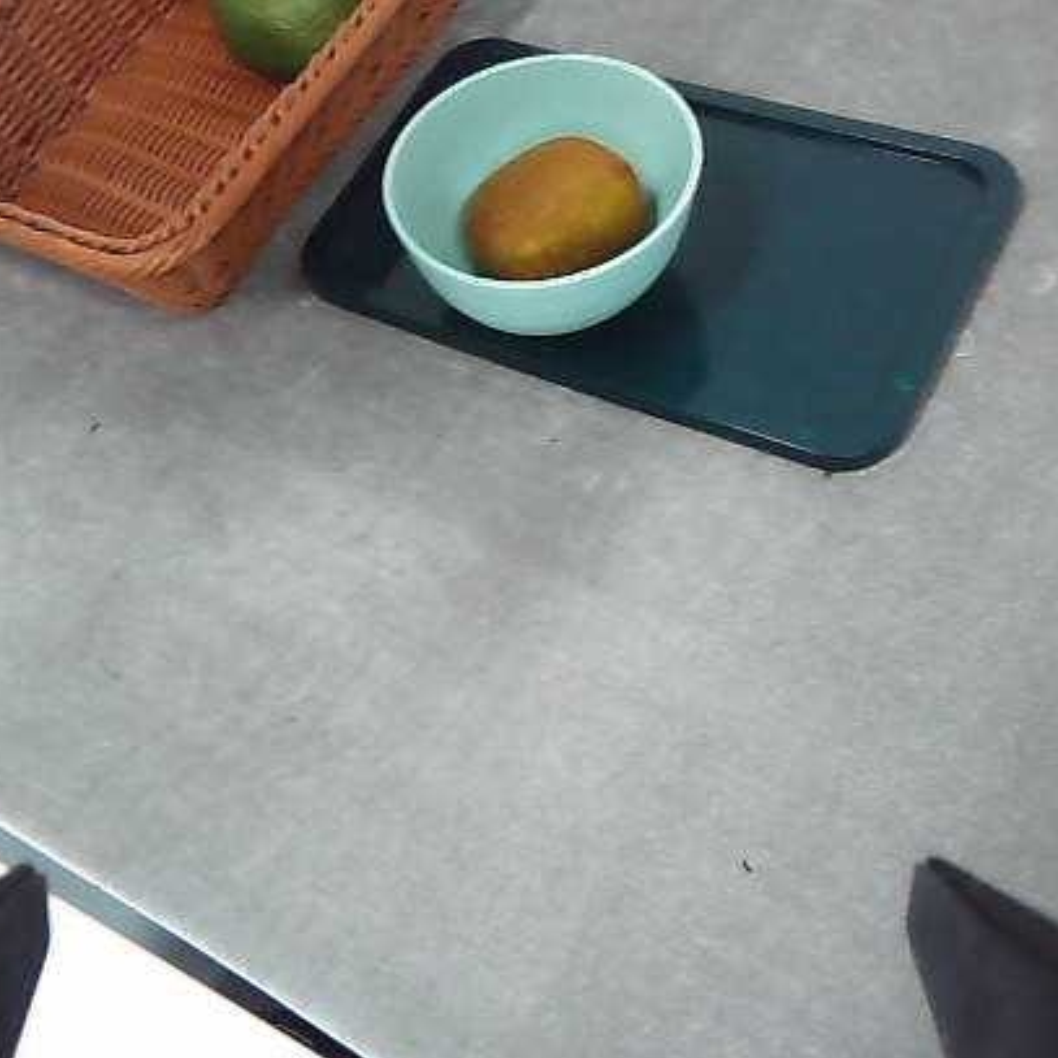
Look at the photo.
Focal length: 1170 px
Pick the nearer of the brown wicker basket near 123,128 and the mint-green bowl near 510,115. the mint-green bowl
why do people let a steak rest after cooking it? resting helps the meat hold onto its juices when you cut it.
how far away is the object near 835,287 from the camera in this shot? around 18 in
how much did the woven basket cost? can't tell from the photo
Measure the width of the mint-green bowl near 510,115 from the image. around 5 in
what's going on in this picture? a gripper is over a grey surface with a mint-green bowl holding a brown, kiwi-like fruit on a dark tray, next to a woven basket with something green and round in it.
